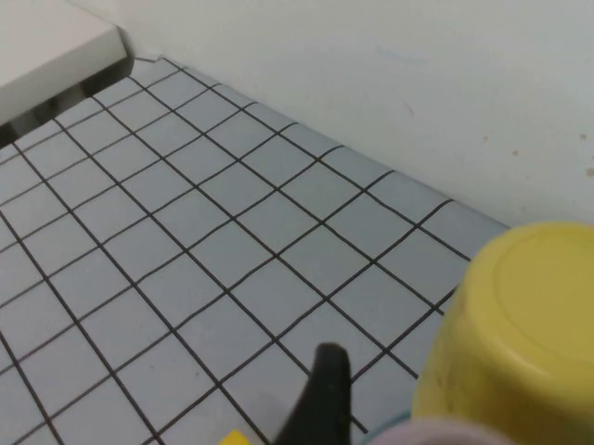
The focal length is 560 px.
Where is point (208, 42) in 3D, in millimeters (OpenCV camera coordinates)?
(-72, -168, 504)

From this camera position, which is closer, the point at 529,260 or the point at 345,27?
the point at 529,260

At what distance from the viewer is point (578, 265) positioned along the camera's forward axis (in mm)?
175

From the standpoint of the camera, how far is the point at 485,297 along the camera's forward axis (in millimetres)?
170

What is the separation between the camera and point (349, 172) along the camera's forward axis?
433 millimetres

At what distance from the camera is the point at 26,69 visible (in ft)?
1.908

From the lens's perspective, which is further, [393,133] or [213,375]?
[393,133]

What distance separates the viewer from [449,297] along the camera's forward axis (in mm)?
350

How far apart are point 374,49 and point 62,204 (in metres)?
0.269

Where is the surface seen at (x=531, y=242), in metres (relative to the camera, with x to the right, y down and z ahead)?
(0.078, 0.004, 0.183)

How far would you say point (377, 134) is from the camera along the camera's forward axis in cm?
41.5

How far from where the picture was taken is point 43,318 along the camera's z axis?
1.227 ft

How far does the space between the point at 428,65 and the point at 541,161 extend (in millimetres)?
87

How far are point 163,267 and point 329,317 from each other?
0.407 ft

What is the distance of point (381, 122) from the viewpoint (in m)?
0.403

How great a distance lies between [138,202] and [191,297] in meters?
0.111

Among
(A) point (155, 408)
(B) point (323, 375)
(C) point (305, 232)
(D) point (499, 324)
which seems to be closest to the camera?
(B) point (323, 375)
